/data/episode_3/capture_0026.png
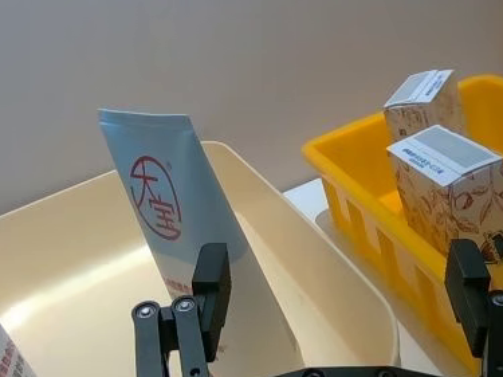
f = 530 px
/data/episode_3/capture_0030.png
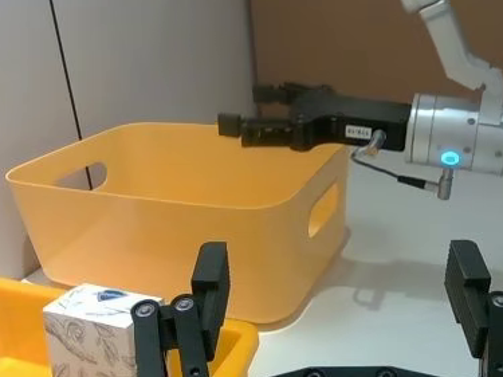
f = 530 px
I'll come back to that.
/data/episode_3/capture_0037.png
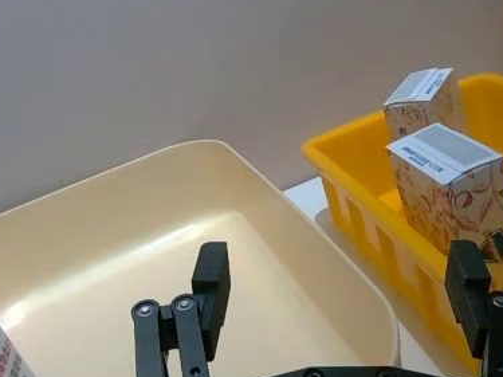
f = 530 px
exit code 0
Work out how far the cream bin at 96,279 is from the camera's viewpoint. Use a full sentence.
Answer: In this image, the depth of the cream bin at 96,279 is roughly 466 mm.
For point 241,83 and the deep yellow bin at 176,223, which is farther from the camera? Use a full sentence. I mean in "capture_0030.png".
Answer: Between point 241,83 and the deep yellow bin at 176,223, the more distant from the lens is point 241,83.
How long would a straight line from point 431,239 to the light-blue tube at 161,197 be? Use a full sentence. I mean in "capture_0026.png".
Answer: Taking depth into account, point 431,239 and the light-blue tube at 161,197 are 152 mm apart.
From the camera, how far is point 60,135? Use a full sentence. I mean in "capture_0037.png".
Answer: The distance between the camera and point 60,135 comes out to 448 mm.
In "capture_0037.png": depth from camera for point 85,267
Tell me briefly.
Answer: Point 85,267 has a depth from the camera of 472 mm.
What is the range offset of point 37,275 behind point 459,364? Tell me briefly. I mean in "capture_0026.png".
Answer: Depth-wise, point 37,275 exceeds point 459,364 by 190 mm.
